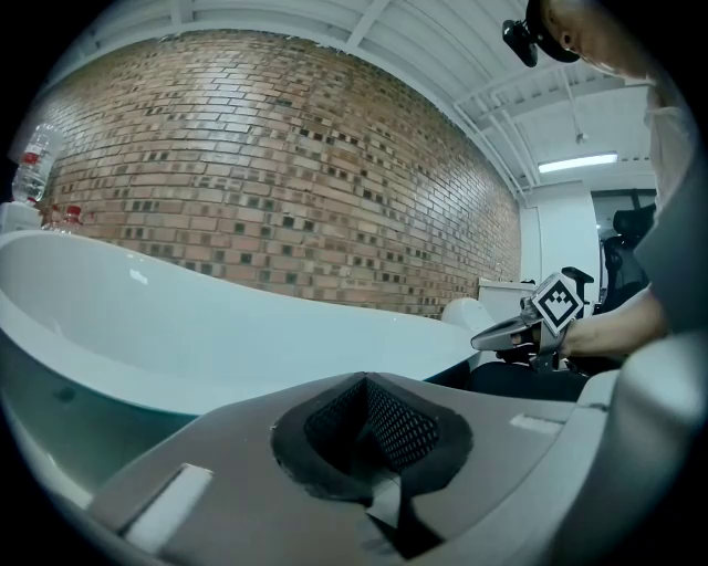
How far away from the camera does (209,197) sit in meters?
0.51

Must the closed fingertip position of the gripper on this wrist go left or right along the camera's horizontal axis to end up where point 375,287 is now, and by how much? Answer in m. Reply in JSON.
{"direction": "right", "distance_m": 0.096}

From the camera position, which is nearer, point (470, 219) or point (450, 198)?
point (450, 198)

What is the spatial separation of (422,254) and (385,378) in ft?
3.42

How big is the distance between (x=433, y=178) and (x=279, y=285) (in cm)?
125.0

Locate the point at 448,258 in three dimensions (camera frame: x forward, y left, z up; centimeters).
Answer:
(115.6, -69.6, 19.8)

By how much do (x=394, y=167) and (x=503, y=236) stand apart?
6.406 ft

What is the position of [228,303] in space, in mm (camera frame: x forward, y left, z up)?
(530, 473, -71)

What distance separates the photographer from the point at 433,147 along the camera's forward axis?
1048 mm

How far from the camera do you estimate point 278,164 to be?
61.1 cm

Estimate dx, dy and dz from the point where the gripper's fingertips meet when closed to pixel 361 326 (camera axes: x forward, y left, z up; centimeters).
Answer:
(65.3, -1.6, -14.4)

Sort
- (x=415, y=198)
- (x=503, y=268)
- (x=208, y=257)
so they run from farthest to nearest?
1. (x=503, y=268)
2. (x=415, y=198)
3. (x=208, y=257)

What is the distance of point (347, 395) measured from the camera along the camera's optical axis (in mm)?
84

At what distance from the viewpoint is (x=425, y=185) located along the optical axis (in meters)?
1.01

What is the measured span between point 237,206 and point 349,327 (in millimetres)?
712

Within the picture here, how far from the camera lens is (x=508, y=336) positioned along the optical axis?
21.1cm

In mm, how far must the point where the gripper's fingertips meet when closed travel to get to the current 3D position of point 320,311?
607

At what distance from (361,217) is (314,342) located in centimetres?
63.4

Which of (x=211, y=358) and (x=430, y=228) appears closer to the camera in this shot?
(x=211, y=358)

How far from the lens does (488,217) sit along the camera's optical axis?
4.928ft

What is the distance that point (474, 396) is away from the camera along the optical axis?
0.201 ft

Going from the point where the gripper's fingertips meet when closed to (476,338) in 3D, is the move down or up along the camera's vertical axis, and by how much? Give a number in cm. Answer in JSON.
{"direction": "down", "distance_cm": 4.7}

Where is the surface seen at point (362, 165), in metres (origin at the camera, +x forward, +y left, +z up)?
(0.790, -0.034, 0.645)

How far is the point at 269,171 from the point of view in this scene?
601 mm

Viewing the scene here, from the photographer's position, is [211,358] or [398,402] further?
[211,358]

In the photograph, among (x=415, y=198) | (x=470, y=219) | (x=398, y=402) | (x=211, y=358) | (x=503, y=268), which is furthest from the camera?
(x=503, y=268)

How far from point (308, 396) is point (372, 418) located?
0.05m
